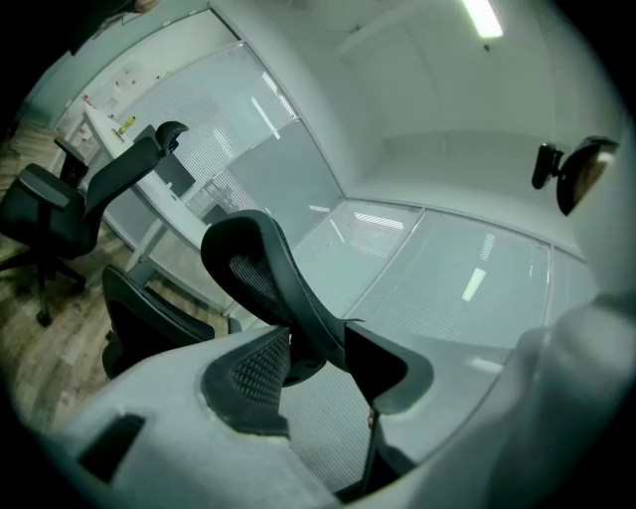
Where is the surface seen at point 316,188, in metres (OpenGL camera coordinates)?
(-0.020, 0.875, -1.949)

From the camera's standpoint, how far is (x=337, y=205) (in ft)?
7.301

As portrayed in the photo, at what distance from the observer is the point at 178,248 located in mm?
1320

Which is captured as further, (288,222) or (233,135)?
(288,222)

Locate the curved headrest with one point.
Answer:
[258,268]

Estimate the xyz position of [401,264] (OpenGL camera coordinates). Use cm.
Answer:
(68.4, -10.2, -112.7)

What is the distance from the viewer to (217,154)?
3.954ft

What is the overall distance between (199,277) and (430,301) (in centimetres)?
232.1

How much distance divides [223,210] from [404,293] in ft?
6.165

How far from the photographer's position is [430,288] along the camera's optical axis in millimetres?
892

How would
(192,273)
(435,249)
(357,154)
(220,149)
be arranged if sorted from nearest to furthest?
(435,249) < (220,149) < (192,273) < (357,154)

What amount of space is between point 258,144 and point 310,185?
2.648 ft

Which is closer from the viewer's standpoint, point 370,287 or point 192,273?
point 370,287

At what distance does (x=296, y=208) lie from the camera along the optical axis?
1.897 meters

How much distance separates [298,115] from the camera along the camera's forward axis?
1456 millimetres

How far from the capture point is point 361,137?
6.602 ft

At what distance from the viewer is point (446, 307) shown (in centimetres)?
76.0

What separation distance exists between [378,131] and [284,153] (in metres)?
1.843
